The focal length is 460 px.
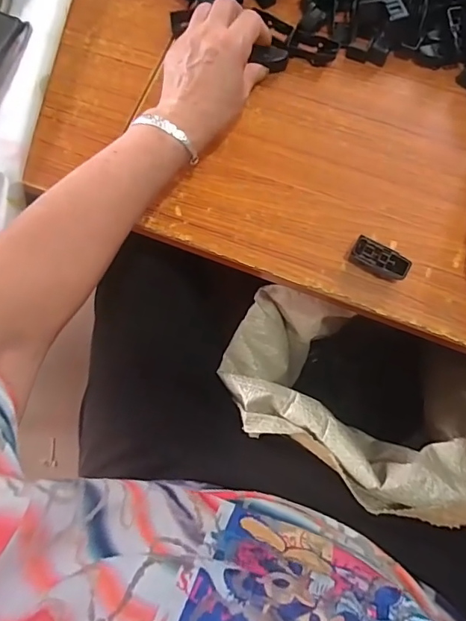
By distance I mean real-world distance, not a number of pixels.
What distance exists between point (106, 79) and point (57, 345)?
67.0 cm

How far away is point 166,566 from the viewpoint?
0.298 meters

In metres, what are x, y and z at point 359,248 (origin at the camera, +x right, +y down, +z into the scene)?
(0.110, -0.057, 0.390)

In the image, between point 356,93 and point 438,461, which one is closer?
point 356,93

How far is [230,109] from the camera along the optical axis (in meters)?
0.380

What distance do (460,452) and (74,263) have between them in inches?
16.05

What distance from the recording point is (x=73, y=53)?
453 mm

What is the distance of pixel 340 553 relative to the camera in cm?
39.7

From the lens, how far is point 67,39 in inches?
17.91

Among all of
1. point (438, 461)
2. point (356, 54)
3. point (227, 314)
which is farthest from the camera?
point (227, 314)

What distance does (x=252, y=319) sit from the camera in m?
0.535

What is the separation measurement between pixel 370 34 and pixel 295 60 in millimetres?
78

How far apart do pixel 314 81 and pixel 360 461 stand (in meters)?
0.379

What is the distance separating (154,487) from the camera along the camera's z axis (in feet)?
1.164

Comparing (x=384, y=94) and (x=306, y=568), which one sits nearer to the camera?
(x=306, y=568)

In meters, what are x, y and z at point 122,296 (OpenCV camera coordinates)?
(-0.129, -0.022, 0.553)

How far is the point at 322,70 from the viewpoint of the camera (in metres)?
0.434

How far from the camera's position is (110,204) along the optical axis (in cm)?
33.9

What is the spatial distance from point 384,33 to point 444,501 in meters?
0.451

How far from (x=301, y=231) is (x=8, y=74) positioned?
340mm

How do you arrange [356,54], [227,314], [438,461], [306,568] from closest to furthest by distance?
[306,568] < [356,54] < [438,461] < [227,314]

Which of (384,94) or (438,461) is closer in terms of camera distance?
(384,94)

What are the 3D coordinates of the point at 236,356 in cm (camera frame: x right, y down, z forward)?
(0.5, 4.7, 54.2)
